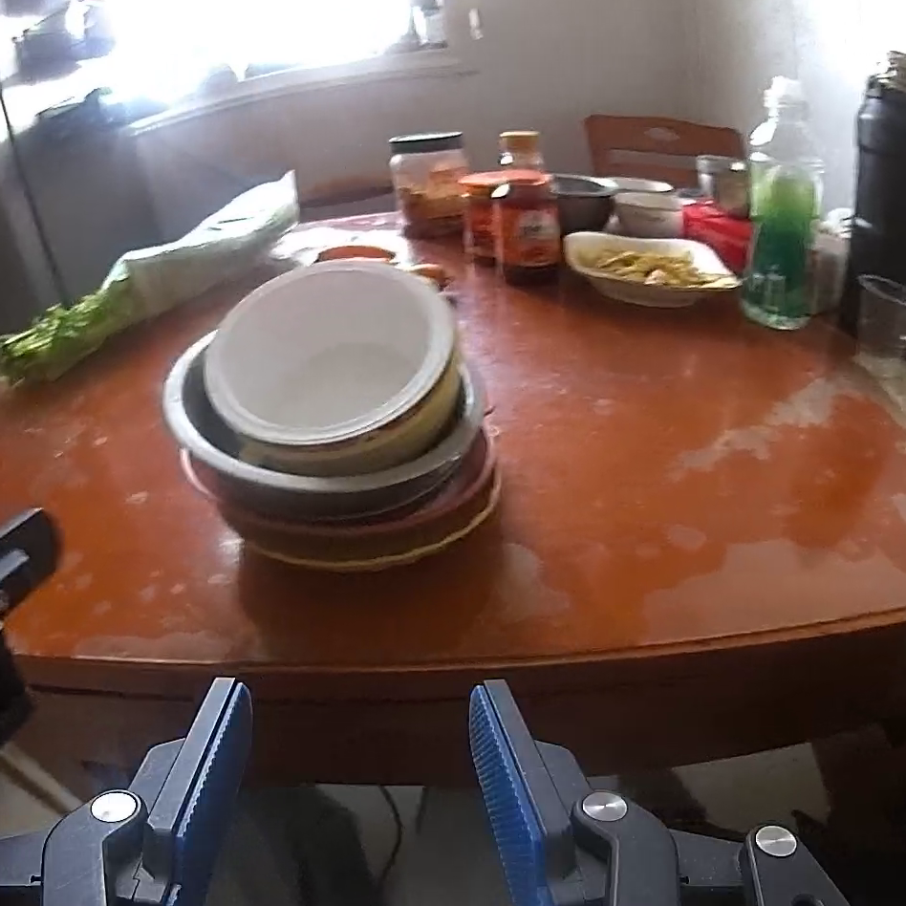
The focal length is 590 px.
For the white paper bowl located at 326,354, the width is 11.0cm.
From the lens, the white paper bowl located at 326,354 is about 28.5cm away.
